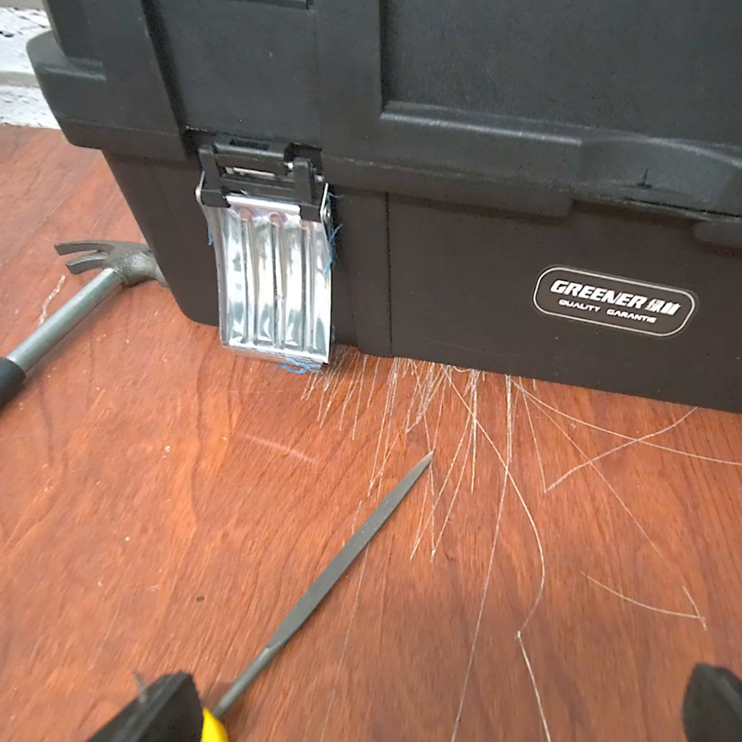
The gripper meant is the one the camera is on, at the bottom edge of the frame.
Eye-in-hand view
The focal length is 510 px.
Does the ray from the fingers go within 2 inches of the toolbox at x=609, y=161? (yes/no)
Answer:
No
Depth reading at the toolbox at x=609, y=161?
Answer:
Around 6.0 inches.
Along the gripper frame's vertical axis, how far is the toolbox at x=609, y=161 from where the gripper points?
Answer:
Up by 3.2 inches.
